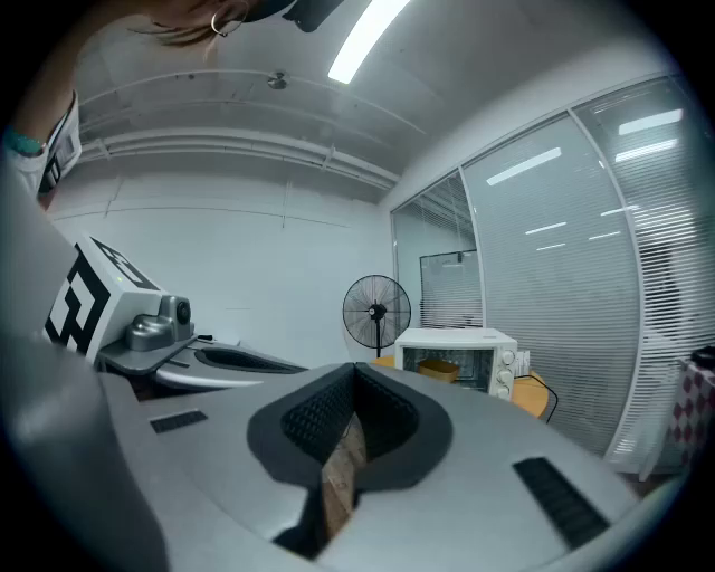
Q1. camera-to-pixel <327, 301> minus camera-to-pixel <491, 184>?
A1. 0.94m

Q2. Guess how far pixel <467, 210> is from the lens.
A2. 1.24m

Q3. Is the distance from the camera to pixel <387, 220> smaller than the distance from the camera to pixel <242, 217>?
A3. No

